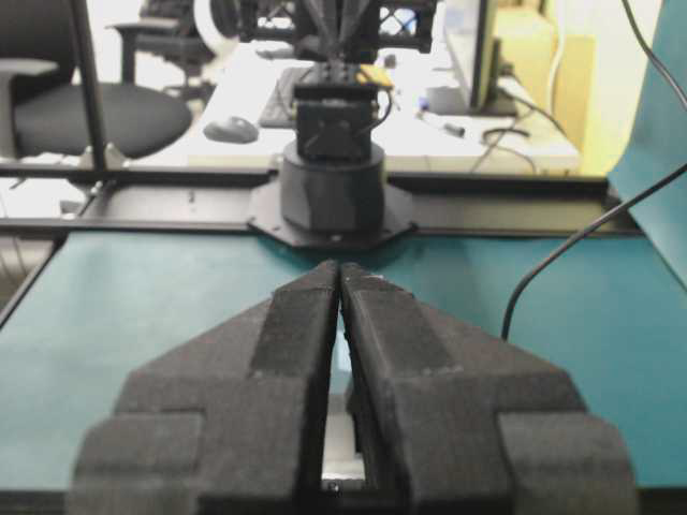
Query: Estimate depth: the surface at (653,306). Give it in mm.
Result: Approximately 630 millimeters.
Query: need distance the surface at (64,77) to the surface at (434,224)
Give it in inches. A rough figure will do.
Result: Approximately 55 inches.
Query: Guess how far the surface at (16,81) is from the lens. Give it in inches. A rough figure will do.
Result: Approximately 61 inches.
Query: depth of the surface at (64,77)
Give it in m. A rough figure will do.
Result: Approximately 1.80 meters.
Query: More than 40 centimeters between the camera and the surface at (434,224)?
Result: Yes.
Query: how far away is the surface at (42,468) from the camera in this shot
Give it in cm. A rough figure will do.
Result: Approximately 44 centimeters.
